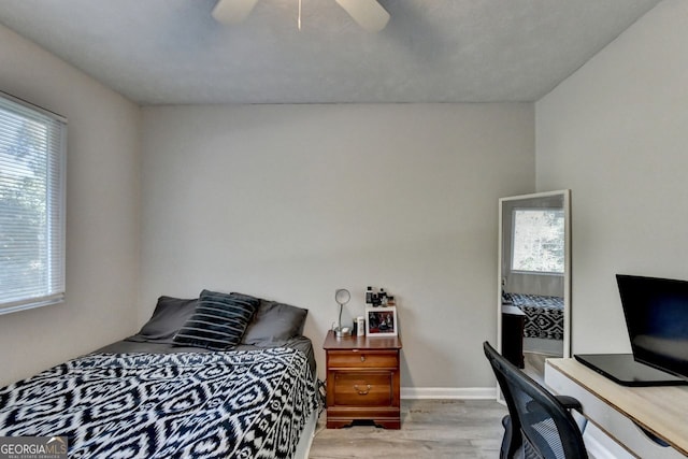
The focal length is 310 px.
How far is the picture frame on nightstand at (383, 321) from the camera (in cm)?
269.1
